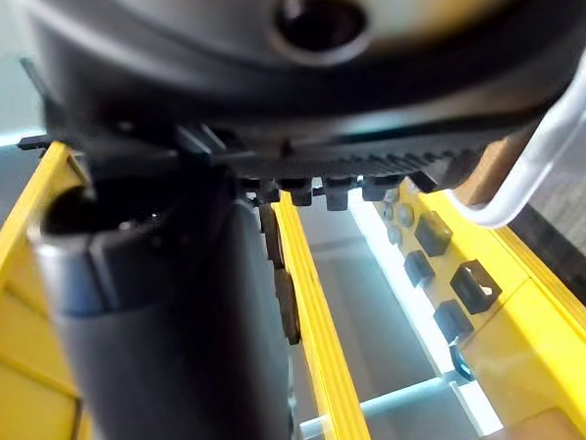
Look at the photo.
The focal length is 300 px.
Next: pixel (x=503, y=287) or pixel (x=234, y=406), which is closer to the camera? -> Pixel (x=234, y=406)
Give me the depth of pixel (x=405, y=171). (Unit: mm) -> About 73 mm
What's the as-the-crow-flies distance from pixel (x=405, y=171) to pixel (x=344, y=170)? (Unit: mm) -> About 15 mm
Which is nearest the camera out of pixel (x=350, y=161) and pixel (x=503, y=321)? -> Pixel (x=350, y=161)
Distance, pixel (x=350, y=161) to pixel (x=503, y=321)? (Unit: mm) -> About 899 mm
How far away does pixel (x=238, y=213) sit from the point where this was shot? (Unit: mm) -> About 65 mm
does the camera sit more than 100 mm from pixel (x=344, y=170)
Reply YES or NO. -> NO
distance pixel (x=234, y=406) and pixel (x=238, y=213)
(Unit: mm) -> About 39 mm
